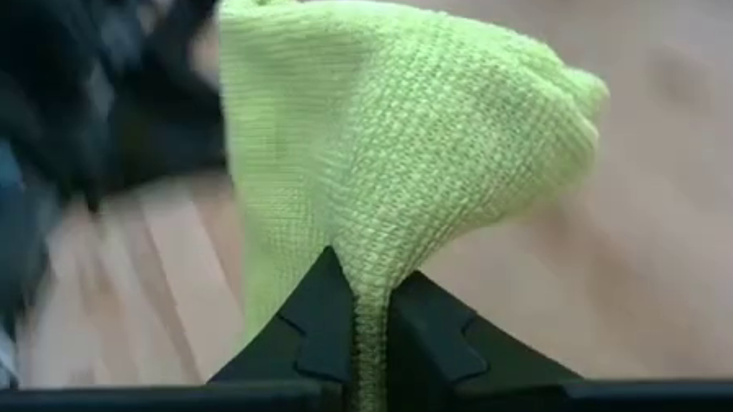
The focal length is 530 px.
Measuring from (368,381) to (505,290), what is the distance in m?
0.137

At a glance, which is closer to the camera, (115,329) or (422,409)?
(422,409)

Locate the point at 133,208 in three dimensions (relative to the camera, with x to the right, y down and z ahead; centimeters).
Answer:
(-19.1, 0.2, 42.0)

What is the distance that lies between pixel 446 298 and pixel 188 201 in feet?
1.065

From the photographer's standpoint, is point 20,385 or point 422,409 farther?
point 20,385

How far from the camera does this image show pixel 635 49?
219 mm

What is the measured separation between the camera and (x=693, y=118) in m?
0.198

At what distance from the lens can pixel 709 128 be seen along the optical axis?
0.194 m

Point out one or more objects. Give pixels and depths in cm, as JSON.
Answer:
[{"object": "cloth", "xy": [405, 133], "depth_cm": 9.2}]

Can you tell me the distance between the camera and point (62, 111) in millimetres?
179

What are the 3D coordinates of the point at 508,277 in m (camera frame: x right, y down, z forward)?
(0.055, 0.028, 0.216)

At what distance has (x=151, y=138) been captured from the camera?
0.198 metres

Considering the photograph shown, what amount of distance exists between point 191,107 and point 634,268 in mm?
179

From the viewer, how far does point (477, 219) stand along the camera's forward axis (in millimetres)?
92

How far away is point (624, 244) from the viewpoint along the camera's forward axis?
196 millimetres

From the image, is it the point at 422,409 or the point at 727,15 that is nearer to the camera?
the point at 422,409

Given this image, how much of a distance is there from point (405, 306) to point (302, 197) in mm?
41

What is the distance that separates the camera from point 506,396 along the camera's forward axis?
0.167 feet
